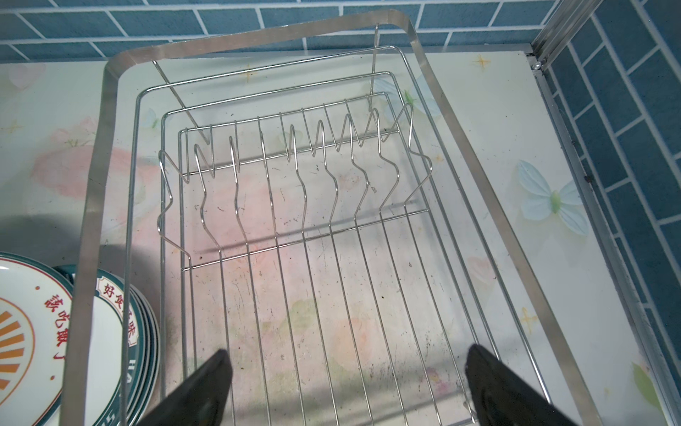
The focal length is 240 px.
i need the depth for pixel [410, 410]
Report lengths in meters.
0.243 meters

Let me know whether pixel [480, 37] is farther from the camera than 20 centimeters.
yes

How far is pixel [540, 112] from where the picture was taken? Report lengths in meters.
0.365 meters

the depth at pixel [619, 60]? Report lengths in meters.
0.338 meters

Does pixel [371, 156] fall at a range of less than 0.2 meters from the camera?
no

